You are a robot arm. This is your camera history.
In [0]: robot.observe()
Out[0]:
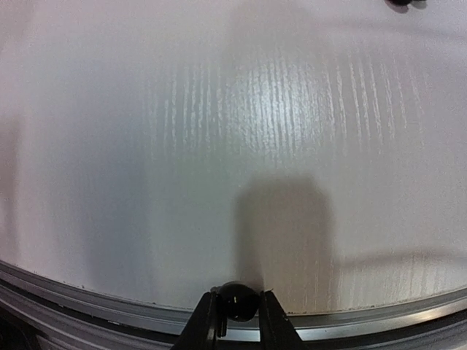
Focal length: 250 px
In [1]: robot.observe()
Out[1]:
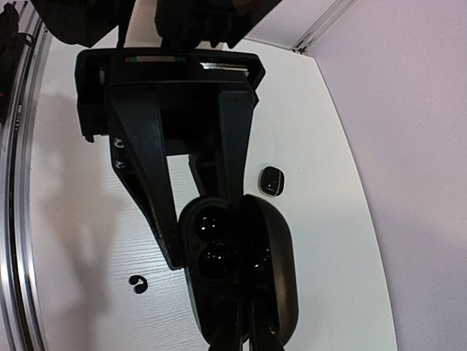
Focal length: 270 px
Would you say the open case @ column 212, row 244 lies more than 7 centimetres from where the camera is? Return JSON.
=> {"answer": true}
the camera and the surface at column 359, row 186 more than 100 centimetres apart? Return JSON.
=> {"answer": false}
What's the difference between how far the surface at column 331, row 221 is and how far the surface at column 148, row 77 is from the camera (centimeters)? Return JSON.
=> {"answer_cm": 44}
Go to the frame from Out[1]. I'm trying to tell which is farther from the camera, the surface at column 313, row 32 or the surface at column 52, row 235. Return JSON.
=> {"answer": "surface at column 313, row 32"}
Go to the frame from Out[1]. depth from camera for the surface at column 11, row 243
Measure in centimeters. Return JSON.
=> {"answer_cm": 28}
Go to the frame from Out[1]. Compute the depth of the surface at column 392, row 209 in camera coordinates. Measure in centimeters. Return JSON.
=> {"answer_cm": 57}
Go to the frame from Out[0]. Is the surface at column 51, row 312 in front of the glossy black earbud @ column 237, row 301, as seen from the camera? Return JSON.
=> {"answer": false}
